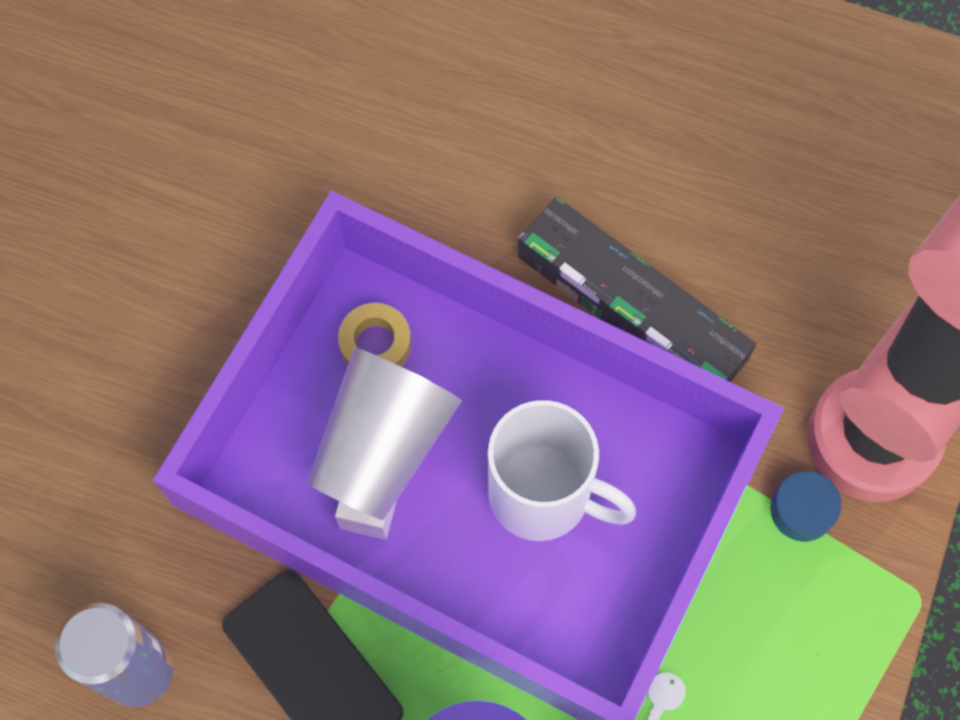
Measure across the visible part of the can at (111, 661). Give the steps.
True size ≈ 5.3 cm
Endpoints: (96, 691), (133, 620)
Size in pixels = √((133 - 96)² + (691 - 620)²) = 80 px
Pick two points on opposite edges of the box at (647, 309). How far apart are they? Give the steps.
True size ≈ 19.8 cm
Endpoints: (532, 224), (736, 374)
Size in pixels = √((736 - 532)² + (374 - 224)²) = 253 px
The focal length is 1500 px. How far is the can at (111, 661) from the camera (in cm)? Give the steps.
Depth = focal length × true size / size in pixels = 1500 × 5.3 / 80 = 99.4 cm
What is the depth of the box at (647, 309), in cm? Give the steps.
Depth = focal length × true size / size in pixels = 1500 × 19.8 / 253 = 117.4 cm
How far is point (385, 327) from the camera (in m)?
1.20
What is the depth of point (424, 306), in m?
1.21
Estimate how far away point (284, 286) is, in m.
1.13
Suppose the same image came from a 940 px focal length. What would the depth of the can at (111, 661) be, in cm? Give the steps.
Depth = focal length × true size / size in pixels = 940 × 5.3 / 80 = 62.3 cm
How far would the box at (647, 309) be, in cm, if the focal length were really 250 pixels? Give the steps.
Depth = focal length × true size / size in pixels = 250 × 19.8 / 253 = 19.6 cm
